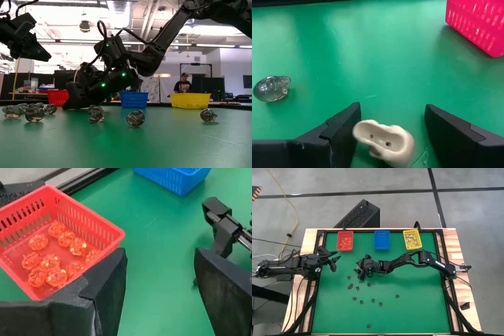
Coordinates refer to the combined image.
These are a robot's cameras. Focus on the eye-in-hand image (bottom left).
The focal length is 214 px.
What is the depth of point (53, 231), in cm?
30.7
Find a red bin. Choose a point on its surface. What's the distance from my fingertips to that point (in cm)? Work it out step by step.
Where the fingertips would meet: pixel (160, 258), depth ≈ 11.0 cm
Red bin: pixel (47, 242), depth ≈ 30.0 cm
Forward = object depth − fingertip depth = 30.0 − 11.0 = 19.0 cm
Right of the fingertips ≈ -14.1 cm
Down from the fingertips ≈ 1.1 cm
Distance = √(forward² + right² + down²) = √(19.0² + (-14.1)² + 1.1²) = 23.7 cm
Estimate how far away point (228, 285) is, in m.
0.071
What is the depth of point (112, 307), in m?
0.077
